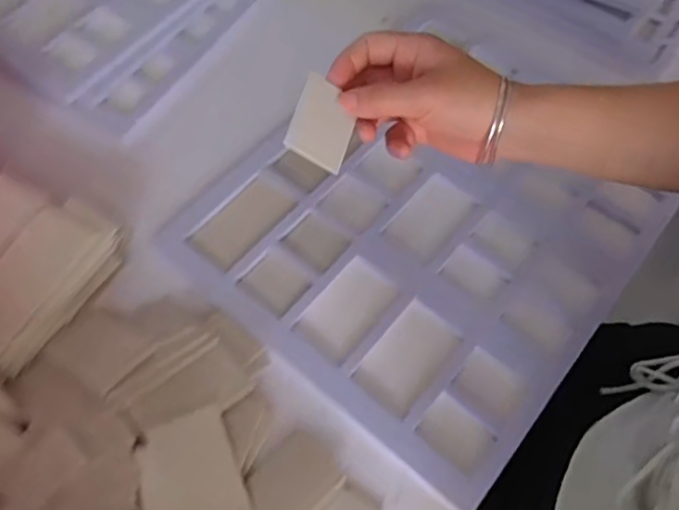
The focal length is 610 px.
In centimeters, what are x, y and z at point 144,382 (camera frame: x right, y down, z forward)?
(-14.9, 9.8, 47.2)

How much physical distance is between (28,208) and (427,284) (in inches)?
13.65

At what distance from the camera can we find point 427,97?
37.2 cm

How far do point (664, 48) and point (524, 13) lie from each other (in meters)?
0.16

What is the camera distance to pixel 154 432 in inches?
17.59

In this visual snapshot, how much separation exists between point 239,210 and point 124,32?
0.26 m

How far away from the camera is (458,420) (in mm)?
486

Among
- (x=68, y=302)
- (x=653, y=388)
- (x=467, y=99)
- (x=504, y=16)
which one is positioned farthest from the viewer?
(x=504, y=16)

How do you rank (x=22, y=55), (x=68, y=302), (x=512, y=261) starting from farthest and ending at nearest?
1. (x=22, y=55)
2. (x=512, y=261)
3. (x=68, y=302)

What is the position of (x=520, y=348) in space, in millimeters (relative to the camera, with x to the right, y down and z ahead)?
(154, 79, 525)

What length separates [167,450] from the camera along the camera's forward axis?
17.50 inches

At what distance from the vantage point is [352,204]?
1.863ft

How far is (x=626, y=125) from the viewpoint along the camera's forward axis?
367 mm

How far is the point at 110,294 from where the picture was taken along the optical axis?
527mm

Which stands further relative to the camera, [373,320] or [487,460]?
[373,320]

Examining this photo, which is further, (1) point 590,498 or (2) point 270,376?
(2) point 270,376

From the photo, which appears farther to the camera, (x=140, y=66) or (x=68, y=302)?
(x=140, y=66)

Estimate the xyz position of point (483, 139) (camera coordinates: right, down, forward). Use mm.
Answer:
(90, -72, 383)

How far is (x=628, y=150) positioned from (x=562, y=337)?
207 mm

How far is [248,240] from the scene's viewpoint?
1.841 feet

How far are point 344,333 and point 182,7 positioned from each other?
423mm

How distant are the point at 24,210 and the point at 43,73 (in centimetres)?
18.4

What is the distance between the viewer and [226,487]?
0.45 metres
